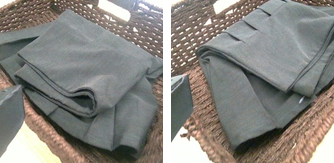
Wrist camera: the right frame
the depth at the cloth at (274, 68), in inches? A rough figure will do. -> 9 in.
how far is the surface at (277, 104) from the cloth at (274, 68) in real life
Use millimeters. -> 58 mm.
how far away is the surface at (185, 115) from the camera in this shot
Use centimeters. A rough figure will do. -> 9 cm.
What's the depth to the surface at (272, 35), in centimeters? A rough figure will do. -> 28 cm.
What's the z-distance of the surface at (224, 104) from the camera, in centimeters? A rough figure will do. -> 23 cm.
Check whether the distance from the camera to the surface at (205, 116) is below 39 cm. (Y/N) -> Y.
